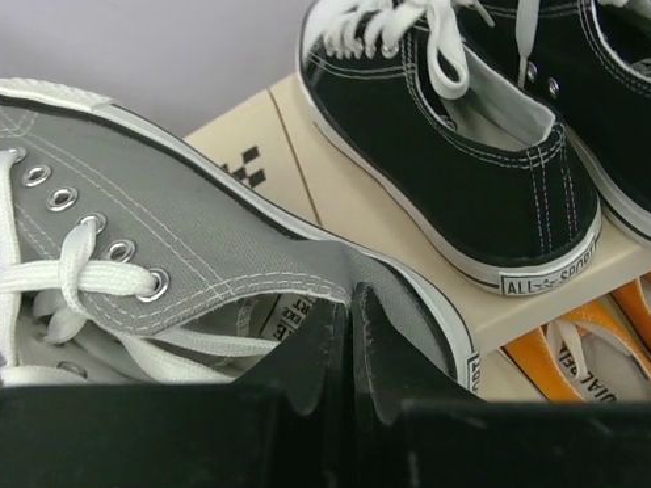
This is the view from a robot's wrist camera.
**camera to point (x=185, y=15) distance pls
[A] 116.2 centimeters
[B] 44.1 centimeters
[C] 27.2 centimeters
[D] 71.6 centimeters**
B

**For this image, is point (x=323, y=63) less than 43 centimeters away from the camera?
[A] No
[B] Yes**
B

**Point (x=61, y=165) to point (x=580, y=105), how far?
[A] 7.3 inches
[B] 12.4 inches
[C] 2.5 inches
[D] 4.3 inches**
A

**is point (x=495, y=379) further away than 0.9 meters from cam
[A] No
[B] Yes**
A

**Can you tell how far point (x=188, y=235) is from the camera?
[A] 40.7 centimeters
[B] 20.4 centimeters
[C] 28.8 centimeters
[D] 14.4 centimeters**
D

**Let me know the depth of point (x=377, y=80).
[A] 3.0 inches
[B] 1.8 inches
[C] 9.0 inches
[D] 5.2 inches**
C

